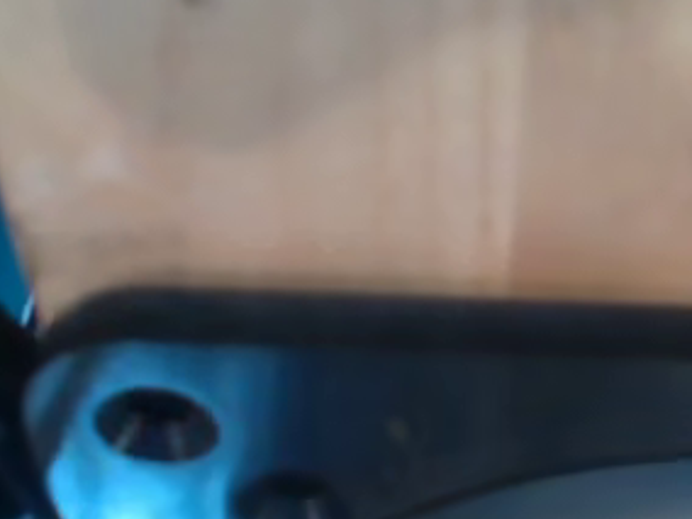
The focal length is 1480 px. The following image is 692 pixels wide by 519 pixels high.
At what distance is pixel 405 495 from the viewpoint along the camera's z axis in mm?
141

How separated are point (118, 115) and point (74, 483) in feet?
0.148

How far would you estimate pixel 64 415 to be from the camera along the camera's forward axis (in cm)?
13.8

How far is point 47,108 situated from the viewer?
0.385 ft

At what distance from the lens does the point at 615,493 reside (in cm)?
12.9

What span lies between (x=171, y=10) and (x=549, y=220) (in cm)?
3.6

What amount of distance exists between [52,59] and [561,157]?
4.0 centimetres

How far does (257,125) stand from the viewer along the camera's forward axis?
0.385ft

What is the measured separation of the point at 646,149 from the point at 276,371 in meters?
0.038

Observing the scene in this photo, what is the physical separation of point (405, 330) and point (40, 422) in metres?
0.037

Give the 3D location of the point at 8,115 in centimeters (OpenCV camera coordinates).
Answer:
(-2.7, -1.1, 11.8)

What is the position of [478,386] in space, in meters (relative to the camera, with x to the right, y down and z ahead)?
(0.012, 0.011, 0.130)

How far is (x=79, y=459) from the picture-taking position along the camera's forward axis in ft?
0.471

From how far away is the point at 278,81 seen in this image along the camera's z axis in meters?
0.114

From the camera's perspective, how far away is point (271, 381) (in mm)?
132

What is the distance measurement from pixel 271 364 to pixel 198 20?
0.033 meters

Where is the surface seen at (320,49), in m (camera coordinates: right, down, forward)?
(-0.002, -0.016, 0.112)

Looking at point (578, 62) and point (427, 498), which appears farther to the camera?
point (427, 498)

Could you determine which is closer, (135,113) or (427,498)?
(135,113)

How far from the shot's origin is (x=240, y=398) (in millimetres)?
134
